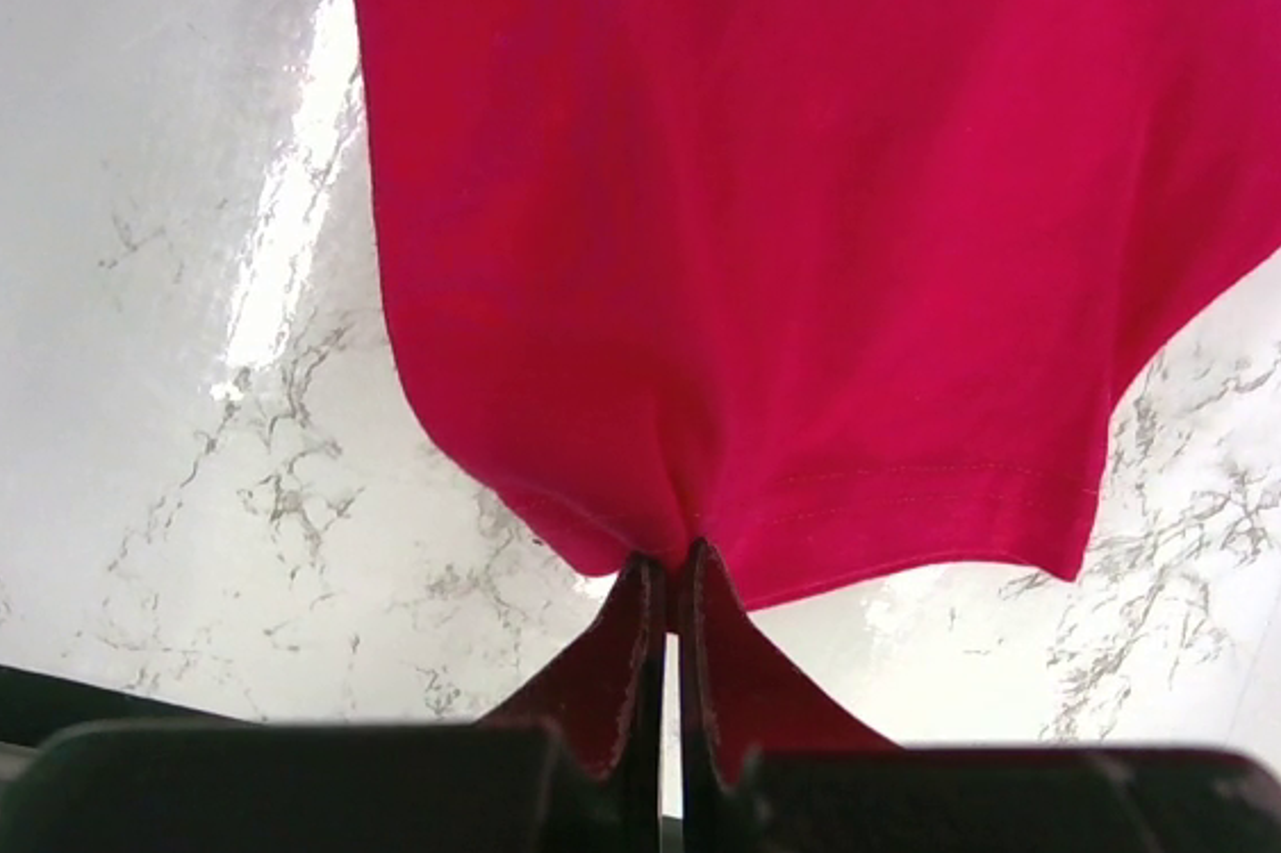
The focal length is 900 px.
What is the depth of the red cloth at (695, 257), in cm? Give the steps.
True size ≈ 17.3 cm
Edge pixels: (381, 257), (1266, 257)
Apparent size = 1266 - 381 = 885 px
Depth = focal length · true size / apparent size = 900 · 17.3 / 885 = 17.6 cm
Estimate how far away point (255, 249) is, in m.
0.16
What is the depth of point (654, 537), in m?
0.15
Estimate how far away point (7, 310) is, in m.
0.15
